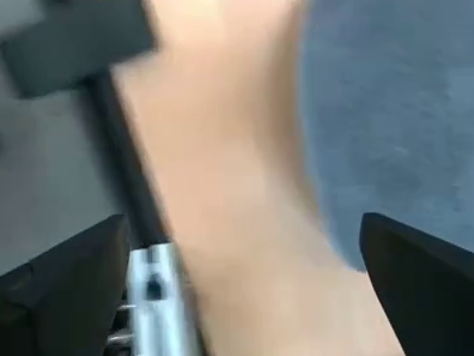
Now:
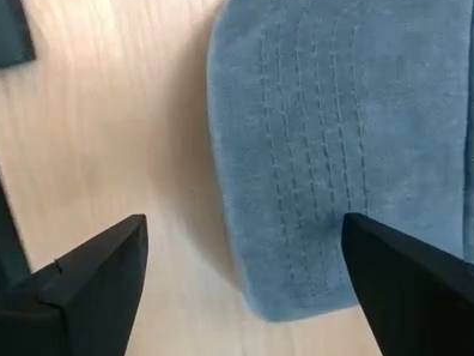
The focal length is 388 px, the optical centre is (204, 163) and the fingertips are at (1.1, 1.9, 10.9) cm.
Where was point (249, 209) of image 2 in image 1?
[330, 171]
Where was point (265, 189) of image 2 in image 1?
[346, 154]
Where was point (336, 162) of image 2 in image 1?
[420, 129]
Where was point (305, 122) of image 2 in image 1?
[390, 93]
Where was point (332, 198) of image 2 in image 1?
[414, 162]
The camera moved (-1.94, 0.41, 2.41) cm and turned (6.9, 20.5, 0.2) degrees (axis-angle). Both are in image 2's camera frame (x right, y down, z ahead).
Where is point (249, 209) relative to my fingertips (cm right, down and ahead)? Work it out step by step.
In image 1: (330, 171)
Lens distortion: small
Without the rotation = (330, 171) rotated by (-6.9, -20.5, -0.2) degrees = (187, 217)
Parallax in x = 187 - 249 = -62 px
Pixels from centre = 187 - 204 = -17 px
Depth = (focal length × move right - pixels from centre × move ahead) / parallax = (388 × (-1.94) - (-17) × 2.41) / (-62) = (-752.72 - (-40.97)) / (-62) = -711.75 / (-62) = 11.5 cm
Right of the camera = (x - centre x) × depth / focal length = (249 - 204) × 11.5 / 388 = 1.3 cm
Down from the camera = (y - centre y) × depth / focal length = (209 - 163) × 11.5 / 388 = 1.4 cm
Offset = (right, down, depth) - fingertips = (1.3, 1.4, 11.5) - (1.1, 1.9, 10.9) = (0.2, -0.5, 0.6) cm
Is that point where the fingertips would close? maybe
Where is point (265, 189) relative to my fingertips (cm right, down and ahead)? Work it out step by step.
In image 1: (346, 154)
Lens distortion: small
Without the rotation = (346, 154) rotated by (-6.9, -20.5, -0.2) degrees = (201, 200)
Parallax in x = 201 - 265 = -64 px
Pixels from centre = 201 - 204 = -3 px
Depth = (focal length × move right - pixels from centre × move ahead) / parallax = (388 × (-1.94) - (-3) × 2.41) / (-64) = (-752.72 - (-7.23)) / (-64) = -745.49 / (-64) = 11.6 cm
Right of the camera = (x - centre x) × depth / focal length = (265 - 204) × 11.6 / 388 = 1.8 cm
Down from the camera = (y - centre y) × depth / focal length = (189 - 163) × 11.6 / 388 = 0.8 cm
Offset = (right, down, depth) - fingertips = (1.8, 0.8, 11.6) - (1.1, 1.9, 10.9) = (0.7, -1.1, 0.7) cm
Is that point where the fingertips would close? maybe
